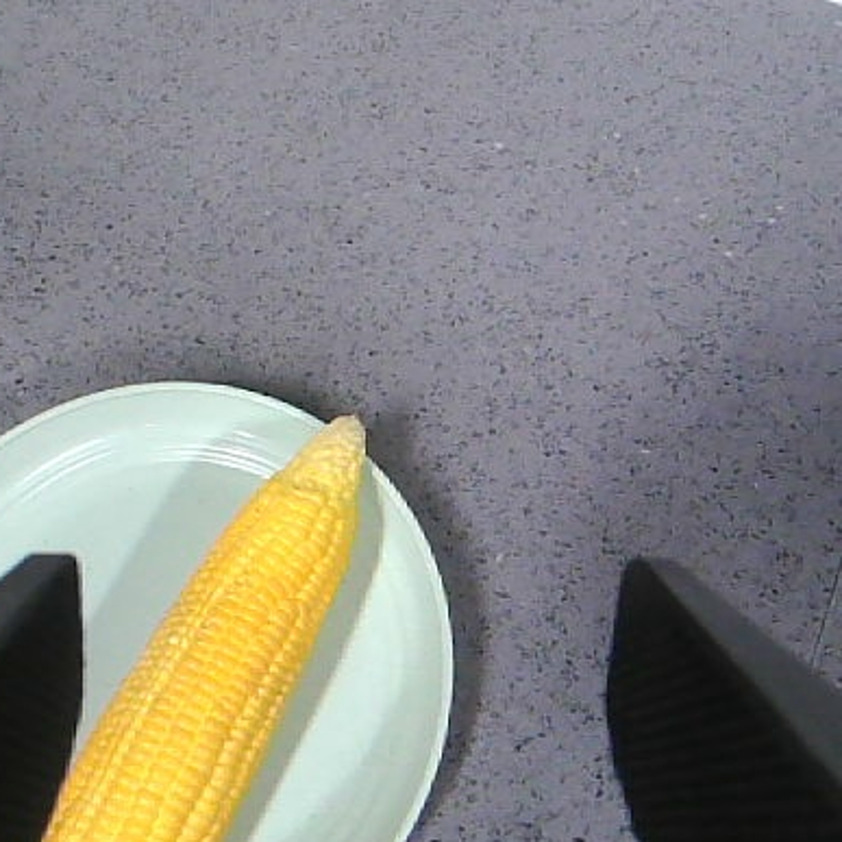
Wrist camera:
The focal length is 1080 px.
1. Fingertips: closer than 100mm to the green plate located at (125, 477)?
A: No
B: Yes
A: No
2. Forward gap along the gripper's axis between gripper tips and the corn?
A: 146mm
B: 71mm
A: 146mm
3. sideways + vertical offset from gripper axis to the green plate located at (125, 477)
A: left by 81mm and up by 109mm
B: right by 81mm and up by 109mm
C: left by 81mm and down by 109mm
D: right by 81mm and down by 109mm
C: left by 81mm and down by 109mm
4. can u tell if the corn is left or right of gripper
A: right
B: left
B: left
